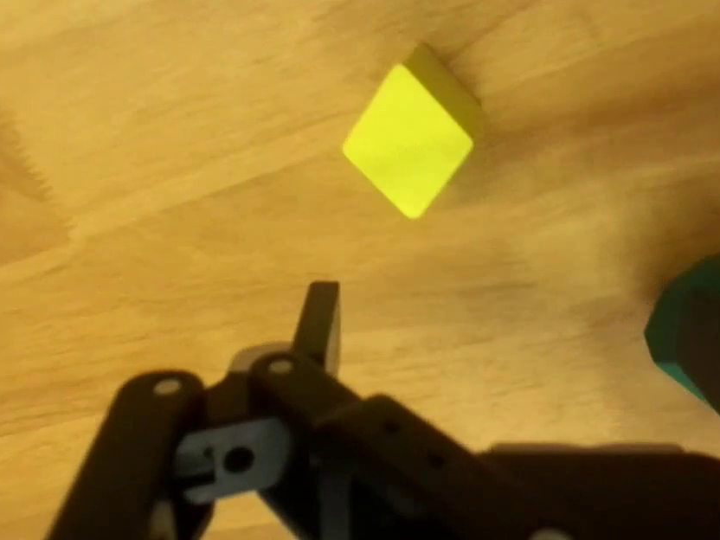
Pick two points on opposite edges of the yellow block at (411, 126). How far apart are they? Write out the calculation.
True size ≈ 2.9 cm
Edge pixels: (374, 95), (459, 166)
Size in the image = sqrt((459 - 374)^2 + (166 - 95)^2) = 111 px
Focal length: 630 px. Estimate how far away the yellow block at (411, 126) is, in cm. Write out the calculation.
Depth = focal length * true size / size in the image = 630 * 2.9 / 111 = 16.5 cm
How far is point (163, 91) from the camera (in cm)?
21.0
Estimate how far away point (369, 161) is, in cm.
17.1
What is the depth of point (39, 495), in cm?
31.7
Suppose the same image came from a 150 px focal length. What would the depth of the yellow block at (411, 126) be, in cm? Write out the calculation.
Depth = focal length * true size / size in the image = 150 * 2.9 / 111 = 3.9 cm
